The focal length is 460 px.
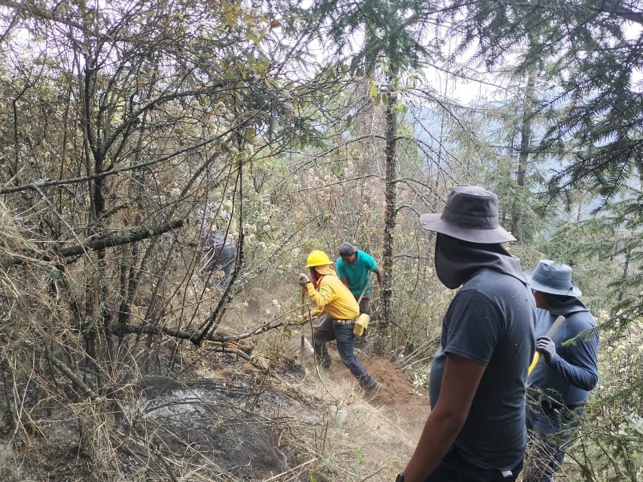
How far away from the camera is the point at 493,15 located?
2557 mm

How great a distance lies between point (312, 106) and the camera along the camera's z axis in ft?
11.7

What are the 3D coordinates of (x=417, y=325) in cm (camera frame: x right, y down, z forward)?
(181, 159, 853)

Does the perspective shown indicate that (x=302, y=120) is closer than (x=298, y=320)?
Yes

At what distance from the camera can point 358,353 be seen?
8.31 meters

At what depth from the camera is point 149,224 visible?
133 inches

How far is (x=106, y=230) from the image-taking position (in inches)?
121

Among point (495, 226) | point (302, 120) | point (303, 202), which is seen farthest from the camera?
point (303, 202)

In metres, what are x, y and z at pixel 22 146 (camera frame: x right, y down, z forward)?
(-1.84, -0.58, 2.99)

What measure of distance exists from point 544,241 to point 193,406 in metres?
11.1

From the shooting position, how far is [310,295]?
19.4ft

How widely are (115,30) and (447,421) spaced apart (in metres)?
2.79

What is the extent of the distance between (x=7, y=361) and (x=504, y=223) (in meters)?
12.5

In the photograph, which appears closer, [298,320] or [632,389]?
[632,389]

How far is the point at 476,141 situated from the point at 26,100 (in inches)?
231

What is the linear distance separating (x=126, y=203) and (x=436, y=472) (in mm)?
2666

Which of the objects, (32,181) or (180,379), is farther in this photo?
(180,379)

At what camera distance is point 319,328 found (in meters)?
6.67

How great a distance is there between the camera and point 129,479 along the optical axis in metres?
2.74

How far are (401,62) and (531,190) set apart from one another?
1076 centimetres

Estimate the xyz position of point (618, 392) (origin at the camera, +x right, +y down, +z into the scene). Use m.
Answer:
(1.63, 0.83, 2.42)

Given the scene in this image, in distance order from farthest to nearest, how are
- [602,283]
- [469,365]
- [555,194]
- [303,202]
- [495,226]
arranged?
[602,283] > [303,202] > [555,194] > [495,226] > [469,365]

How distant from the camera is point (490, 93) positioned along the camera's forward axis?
6.88 meters
